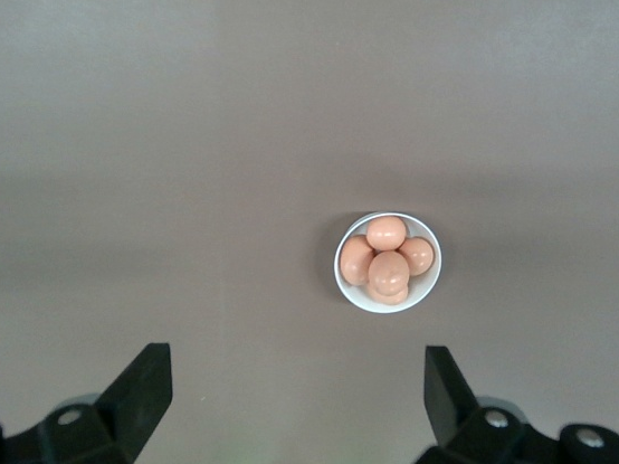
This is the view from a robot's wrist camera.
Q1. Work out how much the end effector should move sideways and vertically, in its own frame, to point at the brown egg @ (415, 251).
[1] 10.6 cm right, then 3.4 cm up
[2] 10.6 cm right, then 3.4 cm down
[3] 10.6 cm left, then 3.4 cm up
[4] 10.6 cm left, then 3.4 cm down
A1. [2] 10.6 cm right, then 3.4 cm down

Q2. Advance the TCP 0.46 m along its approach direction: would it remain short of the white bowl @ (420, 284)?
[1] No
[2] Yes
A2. [1] No

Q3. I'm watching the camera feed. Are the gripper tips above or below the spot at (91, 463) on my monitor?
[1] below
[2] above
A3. [2] above

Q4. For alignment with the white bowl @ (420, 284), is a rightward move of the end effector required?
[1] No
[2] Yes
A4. [2] Yes

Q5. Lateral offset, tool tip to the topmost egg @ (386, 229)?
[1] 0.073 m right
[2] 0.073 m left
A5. [1] 0.073 m right

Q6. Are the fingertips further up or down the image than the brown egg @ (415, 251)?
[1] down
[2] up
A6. [1] down

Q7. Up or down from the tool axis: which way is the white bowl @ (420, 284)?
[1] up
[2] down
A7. [2] down

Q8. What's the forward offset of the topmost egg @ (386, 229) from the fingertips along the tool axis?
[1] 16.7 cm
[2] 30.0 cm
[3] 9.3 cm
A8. [2] 30.0 cm

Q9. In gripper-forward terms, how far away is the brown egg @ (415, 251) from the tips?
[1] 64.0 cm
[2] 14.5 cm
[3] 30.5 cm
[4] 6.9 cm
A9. [3] 30.5 cm

